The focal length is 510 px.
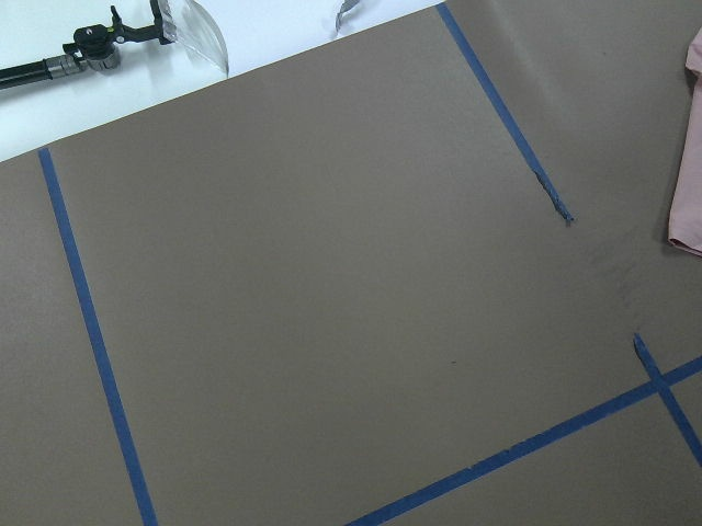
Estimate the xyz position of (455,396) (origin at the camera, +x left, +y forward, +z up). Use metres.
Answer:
(-0.082, 0.403, -0.103)

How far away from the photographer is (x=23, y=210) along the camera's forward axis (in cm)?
44.5

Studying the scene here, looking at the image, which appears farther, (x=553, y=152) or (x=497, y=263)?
(x=553, y=152)

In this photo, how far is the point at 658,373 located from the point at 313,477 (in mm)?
286

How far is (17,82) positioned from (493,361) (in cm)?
57.3

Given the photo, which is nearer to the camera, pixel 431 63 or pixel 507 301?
pixel 507 301

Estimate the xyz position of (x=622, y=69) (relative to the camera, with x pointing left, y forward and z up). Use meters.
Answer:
(-0.258, 0.485, 0.188)

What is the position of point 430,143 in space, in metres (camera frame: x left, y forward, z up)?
(-0.072, 0.464, 0.112)

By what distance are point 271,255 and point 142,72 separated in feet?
1.01

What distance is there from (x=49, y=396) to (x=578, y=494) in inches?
16.39

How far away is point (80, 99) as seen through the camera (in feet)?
1.87

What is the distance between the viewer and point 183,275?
0.43 meters

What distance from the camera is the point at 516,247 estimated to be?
0.44 meters

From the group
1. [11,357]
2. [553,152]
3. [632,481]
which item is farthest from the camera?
[553,152]

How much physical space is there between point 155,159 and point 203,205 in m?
0.06

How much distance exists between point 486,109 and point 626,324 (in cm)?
22.6

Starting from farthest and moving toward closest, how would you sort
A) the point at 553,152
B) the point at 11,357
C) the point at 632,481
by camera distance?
1. the point at 553,152
2. the point at 11,357
3. the point at 632,481

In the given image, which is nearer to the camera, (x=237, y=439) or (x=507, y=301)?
(x=237, y=439)

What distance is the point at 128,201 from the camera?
1.471 feet

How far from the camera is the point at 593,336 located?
0.42m

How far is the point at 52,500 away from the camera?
38.2cm

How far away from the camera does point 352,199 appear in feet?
1.47

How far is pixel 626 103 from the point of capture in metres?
0.47
